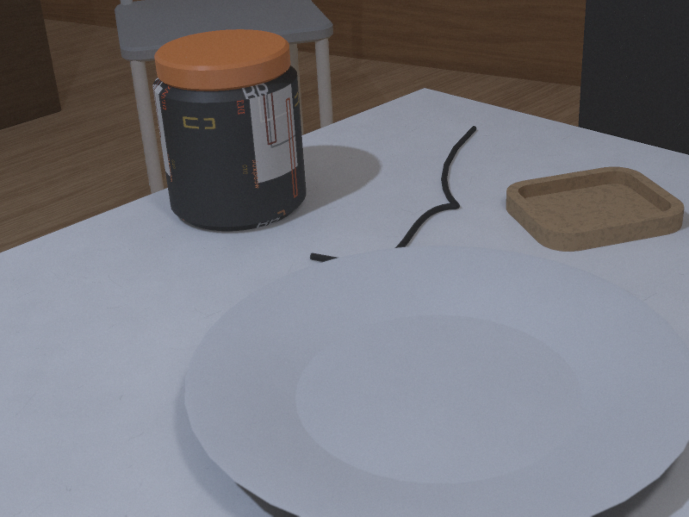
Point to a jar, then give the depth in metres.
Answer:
(230, 128), 0.576 metres

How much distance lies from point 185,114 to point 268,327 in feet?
0.520

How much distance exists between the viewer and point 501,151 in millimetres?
705

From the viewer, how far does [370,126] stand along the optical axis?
764 mm

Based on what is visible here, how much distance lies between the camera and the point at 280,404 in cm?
44.1

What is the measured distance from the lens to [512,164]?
2.244 feet

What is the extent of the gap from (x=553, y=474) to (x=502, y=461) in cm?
2.4

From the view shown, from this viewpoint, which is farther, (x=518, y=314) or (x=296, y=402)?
(x=518, y=314)

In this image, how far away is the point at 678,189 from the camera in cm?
63.4

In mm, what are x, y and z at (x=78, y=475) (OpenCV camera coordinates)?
(-111, 91, 415)

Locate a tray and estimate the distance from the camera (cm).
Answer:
[593,208], 60.8 cm

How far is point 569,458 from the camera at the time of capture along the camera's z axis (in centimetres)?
39.6

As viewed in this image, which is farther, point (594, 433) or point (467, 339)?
point (467, 339)

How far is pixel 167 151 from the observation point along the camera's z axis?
1.980 ft

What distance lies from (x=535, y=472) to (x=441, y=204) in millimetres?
260

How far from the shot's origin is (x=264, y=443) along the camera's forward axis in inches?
16.09

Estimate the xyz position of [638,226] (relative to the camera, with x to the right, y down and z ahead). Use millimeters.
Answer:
(169, -19, 571)

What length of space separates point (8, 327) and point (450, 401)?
242 mm
